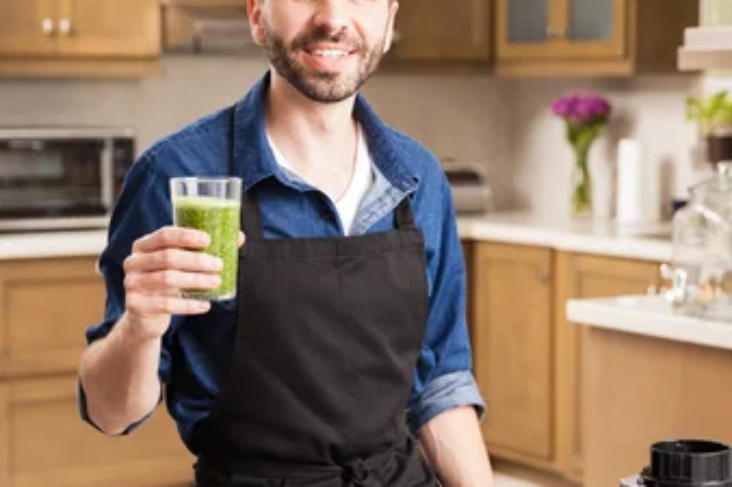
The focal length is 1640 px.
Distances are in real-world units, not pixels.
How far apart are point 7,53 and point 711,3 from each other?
237 centimetres

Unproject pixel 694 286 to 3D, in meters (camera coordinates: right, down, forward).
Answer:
(0.72, 0.09, 3.57)

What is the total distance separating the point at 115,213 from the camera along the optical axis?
1.95 meters

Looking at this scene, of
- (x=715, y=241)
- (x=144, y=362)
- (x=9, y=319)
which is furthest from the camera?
(x=9, y=319)

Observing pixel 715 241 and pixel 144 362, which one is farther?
pixel 715 241

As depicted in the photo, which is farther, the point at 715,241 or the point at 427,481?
the point at 715,241

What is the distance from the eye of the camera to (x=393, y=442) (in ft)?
6.45

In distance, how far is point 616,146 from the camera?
613cm

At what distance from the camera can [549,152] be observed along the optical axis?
6.56m

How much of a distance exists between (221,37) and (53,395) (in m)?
1.36

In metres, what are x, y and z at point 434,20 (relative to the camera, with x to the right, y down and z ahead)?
(0.26, -0.84, 6.21)

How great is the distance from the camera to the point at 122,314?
1802mm

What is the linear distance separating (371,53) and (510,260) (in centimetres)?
387

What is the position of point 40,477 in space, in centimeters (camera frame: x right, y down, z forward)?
(-102, 74, 518)

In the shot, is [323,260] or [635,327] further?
[635,327]

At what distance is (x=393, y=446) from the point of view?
1969 mm

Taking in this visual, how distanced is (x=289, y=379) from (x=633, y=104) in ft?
14.2

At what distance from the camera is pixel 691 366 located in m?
3.48

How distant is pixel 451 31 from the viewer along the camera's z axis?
6230 mm

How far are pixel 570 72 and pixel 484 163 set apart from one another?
0.98 m

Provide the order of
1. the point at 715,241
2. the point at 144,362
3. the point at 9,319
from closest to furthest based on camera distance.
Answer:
the point at 144,362 → the point at 715,241 → the point at 9,319

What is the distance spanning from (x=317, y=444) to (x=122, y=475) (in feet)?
11.6

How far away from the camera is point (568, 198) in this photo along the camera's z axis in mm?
6437
